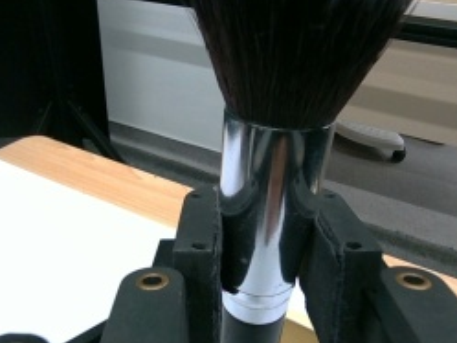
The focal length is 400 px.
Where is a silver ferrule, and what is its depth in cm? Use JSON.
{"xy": [274, 158], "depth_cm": 7.6}
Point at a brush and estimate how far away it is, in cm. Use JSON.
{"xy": [300, 30], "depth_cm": 5.9}
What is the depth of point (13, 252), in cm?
36.6
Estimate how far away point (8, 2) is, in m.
1.174
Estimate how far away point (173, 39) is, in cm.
147.4
